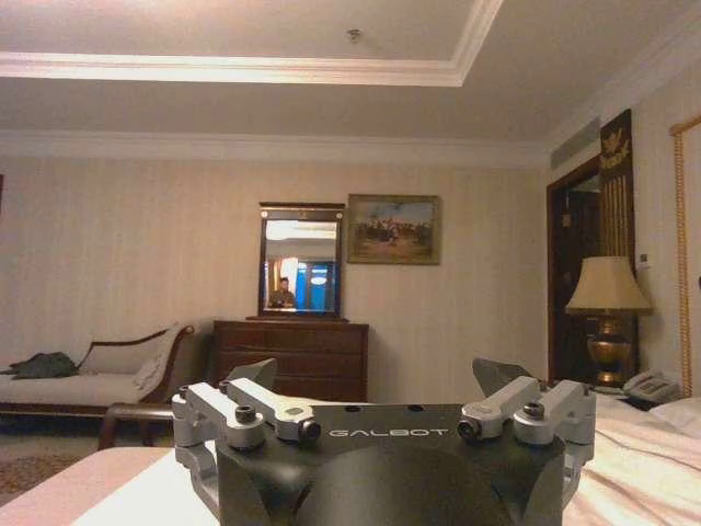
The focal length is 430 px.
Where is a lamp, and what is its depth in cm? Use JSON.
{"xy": [607, 295], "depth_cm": 224.9}
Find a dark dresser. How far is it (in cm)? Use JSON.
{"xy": [322, 355], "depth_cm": 310.4}
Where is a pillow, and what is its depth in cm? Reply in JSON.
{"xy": [680, 413], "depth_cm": 156.8}
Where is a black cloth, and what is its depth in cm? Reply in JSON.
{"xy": [55, 364], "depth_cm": 326.0}
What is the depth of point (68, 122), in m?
3.446
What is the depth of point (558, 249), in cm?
349.7
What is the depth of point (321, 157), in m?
3.685
